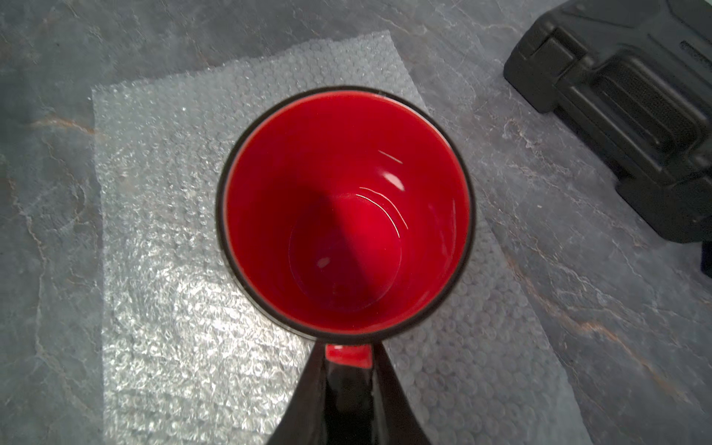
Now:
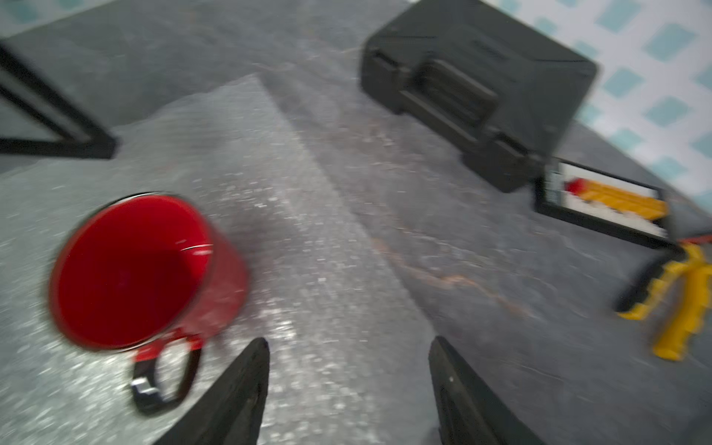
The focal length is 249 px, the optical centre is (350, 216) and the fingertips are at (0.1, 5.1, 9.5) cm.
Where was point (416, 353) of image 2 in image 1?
[545, 404]
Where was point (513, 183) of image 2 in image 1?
[694, 234]
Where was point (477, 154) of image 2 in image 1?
[658, 187]
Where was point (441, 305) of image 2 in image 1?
[575, 353]
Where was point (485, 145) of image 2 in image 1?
[678, 178]
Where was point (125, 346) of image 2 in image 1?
[291, 321]
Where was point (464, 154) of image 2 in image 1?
[618, 181]
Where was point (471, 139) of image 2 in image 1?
[655, 166]
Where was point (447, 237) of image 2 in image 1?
[590, 274]
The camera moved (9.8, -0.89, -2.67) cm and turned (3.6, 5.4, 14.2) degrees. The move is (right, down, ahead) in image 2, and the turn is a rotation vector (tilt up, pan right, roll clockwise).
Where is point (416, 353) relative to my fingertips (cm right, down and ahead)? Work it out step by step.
Same point in image 1: (545, 404)
Lens distortion: small
Without the rotation = (545, 404) rotated by (-3.6, -5.4, -14.2) degrees = (556, 364)
Disparity in x = 556 − 416 = 140 px
Pixels from centre = 556 − 350 = 206 px
Depth = (focal length × move right − pixels from centre × move ahead) ÷ disparity = (249 × 9.8 − 206 × (-2.67)) ÷ 140 = (2440.2 − (-550.02)) ÷ 140 = 2990.22 ÷ 140 = 21.4 cm
Right of the camera ≈ 5.7 cm
Down from the camera ≈ 11.0 cm
From the fingertips = (right, down, depth) − fingertips = (5.7, 11.0, 21.4) − (0.1, 5.1, 9.5) = (5.6, 5.9, 11.9) cm
Between the fingers? no
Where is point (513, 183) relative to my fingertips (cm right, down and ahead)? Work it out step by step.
Same point in image 1: (694, 234)
Lens distortion: small
Without the rotation = (694, 234) rotated by (-3.6, -5.4, -14.2) degrees = (629, 174)
Disparity in x = 629 − 513 = 116 px
Pixels from centre = 629 − 350 = 279 px
Depth = (focal length × move right − pixels from centre × move ahead) ÷ disparity = (249 × 9.8 − 279 × (-2.67)) ÷ 116 = (2440.2 − (-744.93)) ÷ 116 = 3185.13 ÷ 116 = 27.5 cm
Right of the camera ≈ 18.1 cm
Down from the camera ≈ -3.3 cm
From the fingertips = (right, down, depth) − fingertips = (18.1, -3.3, 27.5) − (0.1, 5.1, 9.5) = (18.0, -8.4, 18.0) cm
Between the fingers? no
